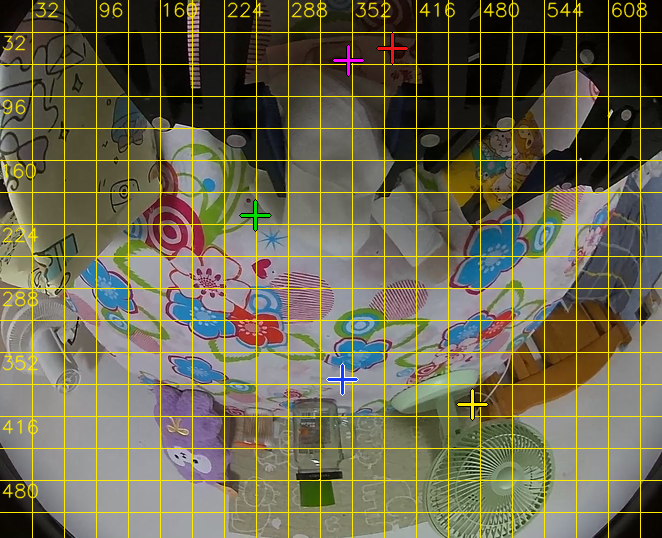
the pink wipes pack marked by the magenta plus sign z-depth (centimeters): 9
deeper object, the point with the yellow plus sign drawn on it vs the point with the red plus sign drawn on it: point with the yellow plus sign drawn on it
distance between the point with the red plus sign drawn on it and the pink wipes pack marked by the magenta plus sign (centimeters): 2
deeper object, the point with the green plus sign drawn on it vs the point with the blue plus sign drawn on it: point with the blue plus sign drawn on it
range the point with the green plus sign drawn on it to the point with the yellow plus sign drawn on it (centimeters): 63
